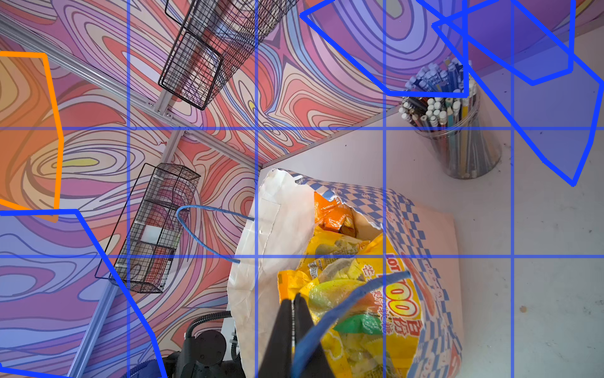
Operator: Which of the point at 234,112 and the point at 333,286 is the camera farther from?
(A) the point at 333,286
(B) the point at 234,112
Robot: (B) the point at 234,112
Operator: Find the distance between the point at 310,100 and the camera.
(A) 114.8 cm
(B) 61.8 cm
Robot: (B) 61.8 cm
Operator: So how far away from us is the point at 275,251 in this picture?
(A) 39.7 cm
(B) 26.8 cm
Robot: (A) 39.7 cm
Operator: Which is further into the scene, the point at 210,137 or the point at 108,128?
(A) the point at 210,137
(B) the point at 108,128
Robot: (A) the point at 210,137
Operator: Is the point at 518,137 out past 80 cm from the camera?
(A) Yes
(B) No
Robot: (B) No
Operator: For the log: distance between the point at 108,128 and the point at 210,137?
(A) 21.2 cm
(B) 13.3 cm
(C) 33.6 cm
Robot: (C) 33.6 cm
